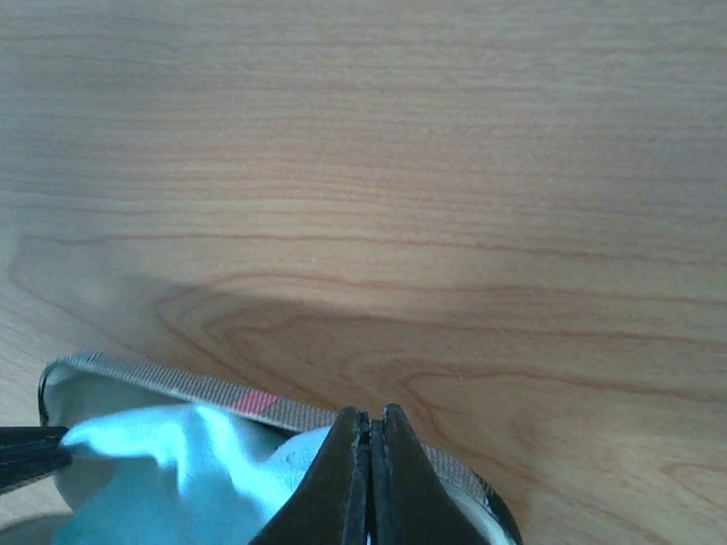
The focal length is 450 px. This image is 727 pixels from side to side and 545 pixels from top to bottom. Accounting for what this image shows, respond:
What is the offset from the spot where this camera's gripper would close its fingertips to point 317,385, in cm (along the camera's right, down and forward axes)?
(-1.6, 0.4, 4.5)

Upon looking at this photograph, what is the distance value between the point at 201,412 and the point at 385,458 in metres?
0.09

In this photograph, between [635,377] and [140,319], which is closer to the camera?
[635,377]

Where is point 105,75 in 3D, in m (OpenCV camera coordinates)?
(-0.112, -0.085, 0.191)

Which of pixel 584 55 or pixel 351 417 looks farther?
pixel 584 55

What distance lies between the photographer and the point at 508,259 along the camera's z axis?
0.12m

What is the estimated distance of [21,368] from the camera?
0.20 metres

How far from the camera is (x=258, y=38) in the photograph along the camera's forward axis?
16.1cm

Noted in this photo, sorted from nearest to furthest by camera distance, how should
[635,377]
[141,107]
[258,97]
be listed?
[635,377] < [258,97] < [141,107]

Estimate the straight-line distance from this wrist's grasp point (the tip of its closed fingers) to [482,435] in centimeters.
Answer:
4.2

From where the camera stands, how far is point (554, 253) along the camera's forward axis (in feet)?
0.39

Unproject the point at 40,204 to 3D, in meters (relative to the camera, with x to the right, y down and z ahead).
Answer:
(-0.147, -0.030, 0.199)

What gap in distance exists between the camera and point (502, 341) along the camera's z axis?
12.1 centimetres

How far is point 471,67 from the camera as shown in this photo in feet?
0.43

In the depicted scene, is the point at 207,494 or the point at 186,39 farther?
the point at 186,39

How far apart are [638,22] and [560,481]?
0.397ft

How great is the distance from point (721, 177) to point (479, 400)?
3.18 inches

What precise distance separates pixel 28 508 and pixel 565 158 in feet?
0.80

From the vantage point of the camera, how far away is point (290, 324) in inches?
5.75

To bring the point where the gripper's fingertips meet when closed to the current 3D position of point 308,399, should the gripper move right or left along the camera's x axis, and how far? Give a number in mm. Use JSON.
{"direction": "left", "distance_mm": 19}

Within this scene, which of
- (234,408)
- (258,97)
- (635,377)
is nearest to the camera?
(635,377)

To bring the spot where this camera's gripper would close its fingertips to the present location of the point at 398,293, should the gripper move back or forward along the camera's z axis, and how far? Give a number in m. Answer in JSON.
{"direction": "forward", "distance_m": 0.038}

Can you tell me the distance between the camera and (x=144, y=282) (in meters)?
0.17

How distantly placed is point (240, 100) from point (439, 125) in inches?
2.99

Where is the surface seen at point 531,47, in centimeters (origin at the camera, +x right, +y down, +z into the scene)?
(4.7, -6.3, 12.4)

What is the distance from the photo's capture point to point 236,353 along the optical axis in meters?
0.15

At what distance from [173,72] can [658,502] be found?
0.21 m
